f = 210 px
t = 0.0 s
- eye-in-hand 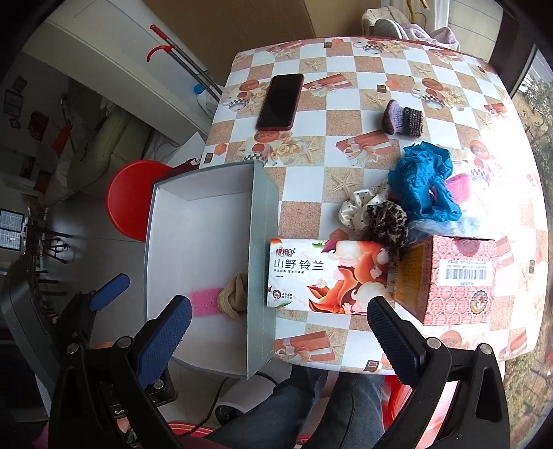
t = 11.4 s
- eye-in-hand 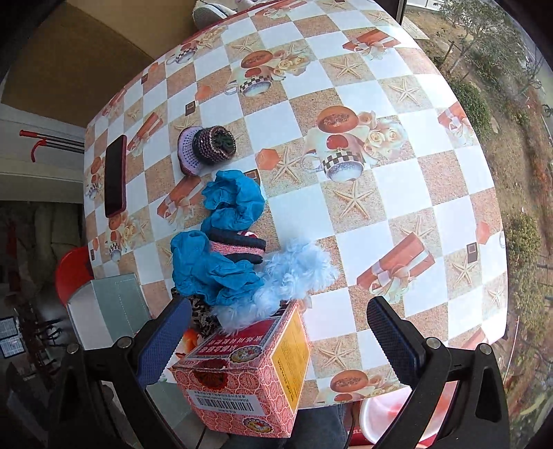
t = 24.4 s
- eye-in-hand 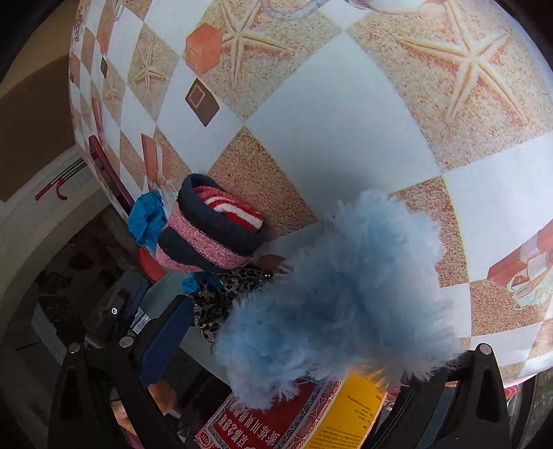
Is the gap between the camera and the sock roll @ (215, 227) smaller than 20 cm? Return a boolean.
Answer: True
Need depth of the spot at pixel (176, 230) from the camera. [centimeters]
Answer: The camera is separated from the spot at pixel (176, 230) by 11 cm.
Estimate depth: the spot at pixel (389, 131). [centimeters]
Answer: Measured from the camera, the spot at pixel (389, 131) is 6 cm away.
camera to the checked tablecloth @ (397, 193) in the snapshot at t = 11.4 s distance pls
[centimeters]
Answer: The checked tablecloth @ (397, 193) in the snapshot at t = 11.4 s has a depth from the camera of 22 cm.
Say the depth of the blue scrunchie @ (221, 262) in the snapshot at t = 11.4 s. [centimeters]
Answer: The camera is separated from the blue scrunchie @ (221, 262) in the snapshot at t = 11.4 s by 18 cm.
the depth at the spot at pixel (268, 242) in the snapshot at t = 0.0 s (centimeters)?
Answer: Seen from the camera, the spot at pixel (268, 242) in the snapshot at t = 0.0 s lies at a depth of 30 cm.
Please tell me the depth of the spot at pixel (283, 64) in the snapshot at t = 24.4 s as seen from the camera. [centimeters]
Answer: The range from the camera to the spot at pixel (283, 64) in the snapshot at t = 24.4 s is 7 cm.
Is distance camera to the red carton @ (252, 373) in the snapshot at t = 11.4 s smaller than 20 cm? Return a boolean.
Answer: True
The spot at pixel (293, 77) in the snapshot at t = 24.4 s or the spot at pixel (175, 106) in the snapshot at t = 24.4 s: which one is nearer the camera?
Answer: Of the spot at pixel (293, 77) in the snapshot at t = 24.4 s and the spot at pixel (175, 106) in the snapshot at t = 24.4 s, the one in front from the camera's view is the spot at pixel (293, 77) in the snapshot at t = 24.4 s.
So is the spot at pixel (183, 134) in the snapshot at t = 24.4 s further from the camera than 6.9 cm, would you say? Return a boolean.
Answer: True
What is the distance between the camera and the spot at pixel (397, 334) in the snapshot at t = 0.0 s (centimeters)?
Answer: Looking through the camera, the spot at pixel (397, 334) in the snapshot at t = 0.0 s is about 7 cm away.
